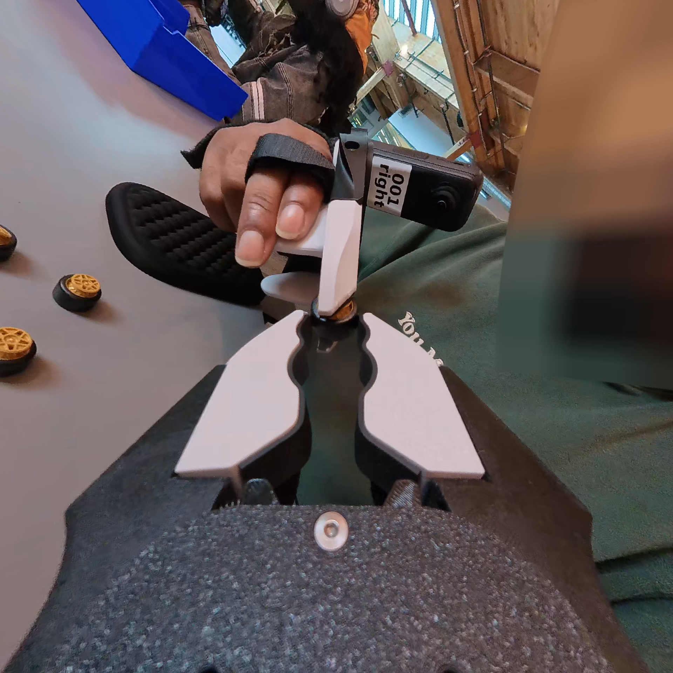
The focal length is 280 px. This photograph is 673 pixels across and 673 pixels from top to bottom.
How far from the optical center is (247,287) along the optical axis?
1.178 feet

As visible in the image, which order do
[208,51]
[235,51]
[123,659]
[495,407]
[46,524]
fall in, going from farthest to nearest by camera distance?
1. [235,51]
2. [208,51]
3. [495,407]
4. [46,524]
5. [123,659]

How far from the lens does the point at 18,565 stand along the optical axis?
0.415ft

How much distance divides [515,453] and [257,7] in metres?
1.322

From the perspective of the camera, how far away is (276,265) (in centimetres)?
46.2

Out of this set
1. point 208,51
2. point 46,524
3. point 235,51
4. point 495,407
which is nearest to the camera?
point 46,524

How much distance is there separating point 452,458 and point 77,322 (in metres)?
0.251

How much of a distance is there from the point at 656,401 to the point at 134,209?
483 mm

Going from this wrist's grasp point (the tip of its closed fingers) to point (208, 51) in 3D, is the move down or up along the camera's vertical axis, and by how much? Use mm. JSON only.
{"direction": "up", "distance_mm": 734}

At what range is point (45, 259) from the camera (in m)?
0.204

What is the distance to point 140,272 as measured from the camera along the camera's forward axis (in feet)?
0.866

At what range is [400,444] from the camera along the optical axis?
0.069m

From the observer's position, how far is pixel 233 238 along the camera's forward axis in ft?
1.297

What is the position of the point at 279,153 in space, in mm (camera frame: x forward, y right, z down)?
(131, -27, -85)

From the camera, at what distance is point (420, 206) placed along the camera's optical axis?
8.46 inches

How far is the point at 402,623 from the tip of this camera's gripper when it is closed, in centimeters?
11.6

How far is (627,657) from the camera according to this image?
0.040 meters

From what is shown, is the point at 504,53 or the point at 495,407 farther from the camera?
the point at 504,53

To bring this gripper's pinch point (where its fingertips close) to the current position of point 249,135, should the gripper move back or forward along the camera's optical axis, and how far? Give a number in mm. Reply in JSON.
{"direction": "forward", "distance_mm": 25}

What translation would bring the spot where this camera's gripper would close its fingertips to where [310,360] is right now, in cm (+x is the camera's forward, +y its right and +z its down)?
(18.0, -2.8, 3.7)

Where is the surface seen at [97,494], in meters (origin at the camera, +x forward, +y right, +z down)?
(0.057, -0.048, 0.032)

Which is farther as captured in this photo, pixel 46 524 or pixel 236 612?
pixel 46 524

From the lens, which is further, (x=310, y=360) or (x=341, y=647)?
(x=310, y=360)

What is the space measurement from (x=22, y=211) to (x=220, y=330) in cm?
16.8

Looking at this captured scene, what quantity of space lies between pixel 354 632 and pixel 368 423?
0.040m

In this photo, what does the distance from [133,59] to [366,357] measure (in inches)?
27.84

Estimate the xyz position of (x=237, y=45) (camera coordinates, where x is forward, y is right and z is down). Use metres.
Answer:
(0.974, -0.342, -1.003)
